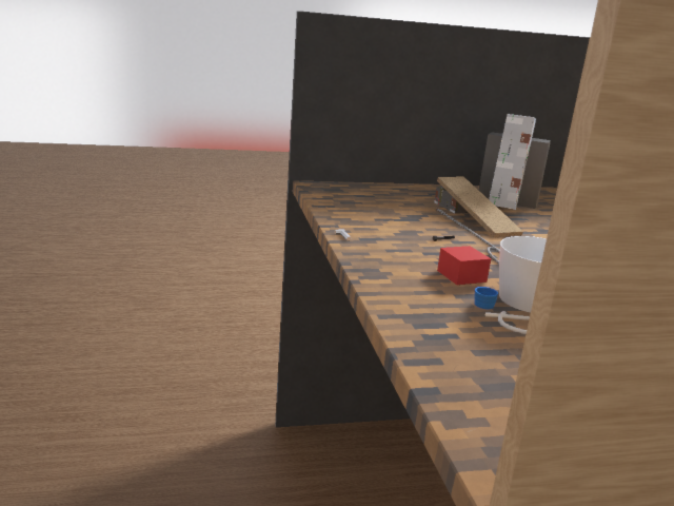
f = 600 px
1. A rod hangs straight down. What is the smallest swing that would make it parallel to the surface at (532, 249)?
approx. 7 deg
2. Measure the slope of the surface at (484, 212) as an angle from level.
approx. 14 deg
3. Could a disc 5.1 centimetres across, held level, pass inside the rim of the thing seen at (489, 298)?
no
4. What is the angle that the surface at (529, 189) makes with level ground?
approx. 90 deg
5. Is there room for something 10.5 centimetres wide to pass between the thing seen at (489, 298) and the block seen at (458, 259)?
no
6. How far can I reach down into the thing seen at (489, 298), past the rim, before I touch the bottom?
approx. 2.0 centimetres
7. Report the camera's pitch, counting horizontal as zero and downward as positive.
approx. 21 deg
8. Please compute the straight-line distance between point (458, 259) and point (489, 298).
approx. 9.6 centimetres
